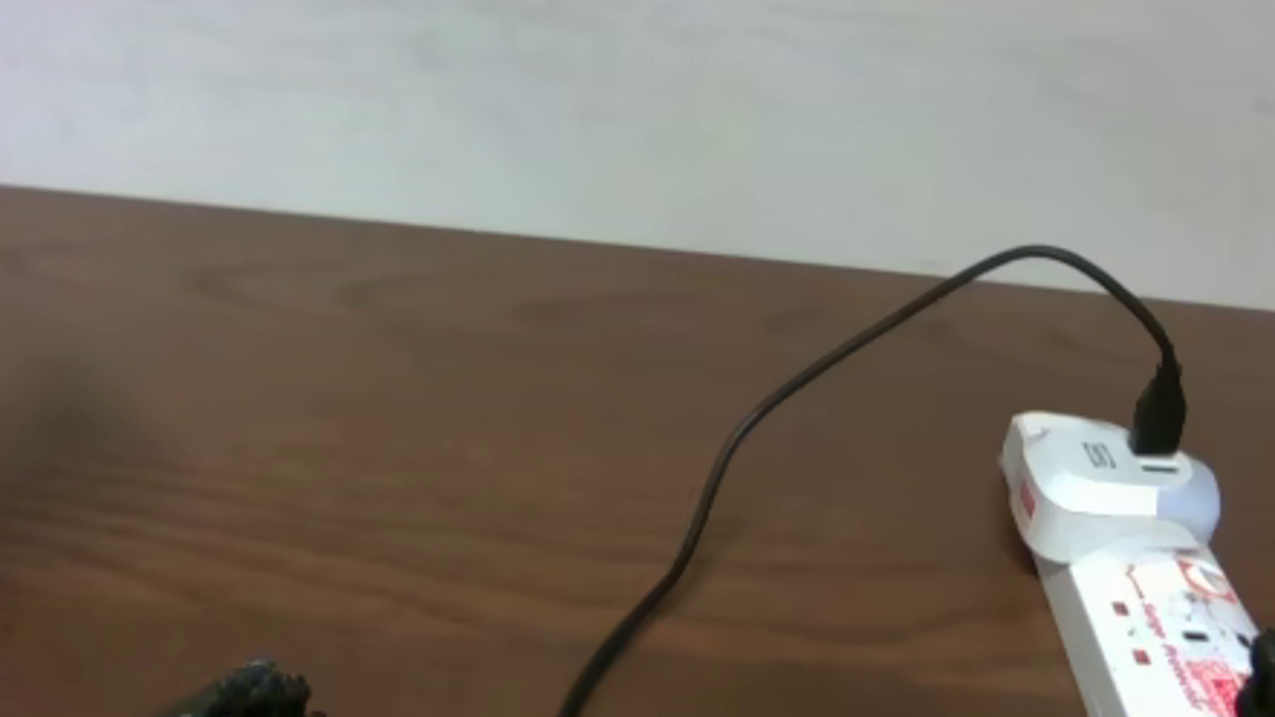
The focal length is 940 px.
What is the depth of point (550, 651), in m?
0.315
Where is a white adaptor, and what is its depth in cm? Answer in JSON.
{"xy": [1114, 507], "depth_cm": 32.9}
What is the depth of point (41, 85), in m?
0.577
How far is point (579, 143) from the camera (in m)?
0.585
